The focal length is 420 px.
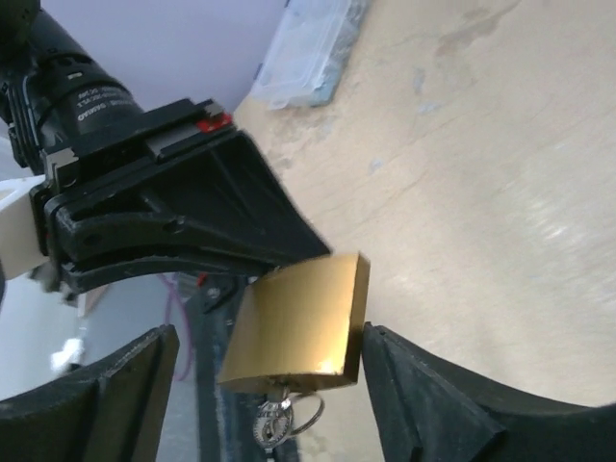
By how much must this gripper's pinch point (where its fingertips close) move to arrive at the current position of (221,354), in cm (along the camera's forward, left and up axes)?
(34.4, 8.9, -11.0)

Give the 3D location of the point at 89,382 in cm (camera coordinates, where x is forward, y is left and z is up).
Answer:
(8.2, 4.5, -3.1)

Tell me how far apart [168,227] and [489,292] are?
0.752 feet

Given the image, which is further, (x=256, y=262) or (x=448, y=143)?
(x=448, y=143)

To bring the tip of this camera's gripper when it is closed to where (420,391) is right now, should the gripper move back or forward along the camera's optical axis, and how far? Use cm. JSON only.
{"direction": "back", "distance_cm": 5.4}

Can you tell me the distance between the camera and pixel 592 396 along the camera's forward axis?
0.791ft

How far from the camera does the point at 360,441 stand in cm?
33.1

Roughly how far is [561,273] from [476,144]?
0.13 meters

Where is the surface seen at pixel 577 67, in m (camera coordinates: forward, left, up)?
(0.315, -0.192, 0.117)

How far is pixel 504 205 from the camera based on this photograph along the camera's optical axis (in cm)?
31.6

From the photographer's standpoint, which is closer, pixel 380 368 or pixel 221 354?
pixel 380 368

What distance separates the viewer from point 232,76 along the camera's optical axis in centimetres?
71.4

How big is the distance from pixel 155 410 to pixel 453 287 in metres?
0.26

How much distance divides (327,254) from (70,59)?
159 mm

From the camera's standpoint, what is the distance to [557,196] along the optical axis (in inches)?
11.51

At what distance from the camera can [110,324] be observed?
76.9 cm

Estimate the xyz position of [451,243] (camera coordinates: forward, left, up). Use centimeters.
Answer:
(33.6, -11.1, -0.9)

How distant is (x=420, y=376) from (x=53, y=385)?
0.08 metres

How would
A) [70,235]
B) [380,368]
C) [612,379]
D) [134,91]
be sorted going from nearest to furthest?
[380,368], [70,235], [612,379], [134,91]

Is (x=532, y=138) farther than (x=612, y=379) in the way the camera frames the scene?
Yes

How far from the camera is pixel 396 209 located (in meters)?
0.39

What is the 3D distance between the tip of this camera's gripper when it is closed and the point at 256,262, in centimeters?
6.5

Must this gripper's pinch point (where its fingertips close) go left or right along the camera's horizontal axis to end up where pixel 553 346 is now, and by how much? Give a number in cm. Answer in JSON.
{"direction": "right", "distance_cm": 16.2}

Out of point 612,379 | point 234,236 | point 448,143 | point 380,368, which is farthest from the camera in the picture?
point 448,143

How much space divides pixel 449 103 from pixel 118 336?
64.8cm

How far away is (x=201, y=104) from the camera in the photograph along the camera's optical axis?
0.20 m

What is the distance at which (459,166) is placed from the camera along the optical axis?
14.02 inches
